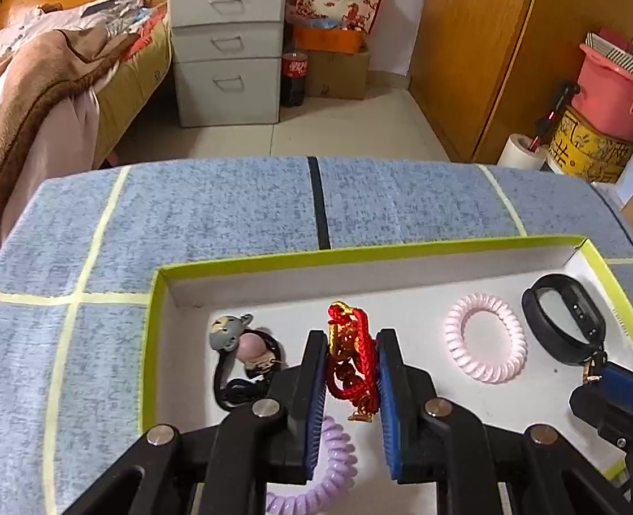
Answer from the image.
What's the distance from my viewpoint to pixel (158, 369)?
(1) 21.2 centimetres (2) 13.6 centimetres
(2) 13.6 centimetres
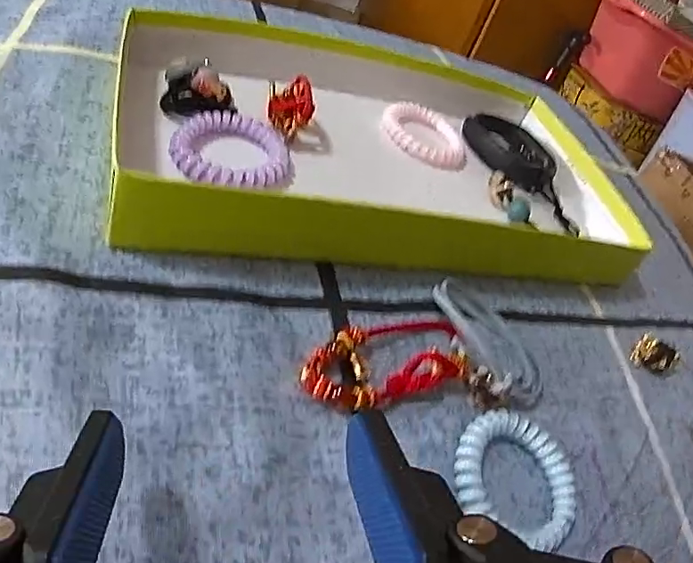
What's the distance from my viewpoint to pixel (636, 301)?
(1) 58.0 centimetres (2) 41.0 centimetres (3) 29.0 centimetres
(3) 29.0 centimetres
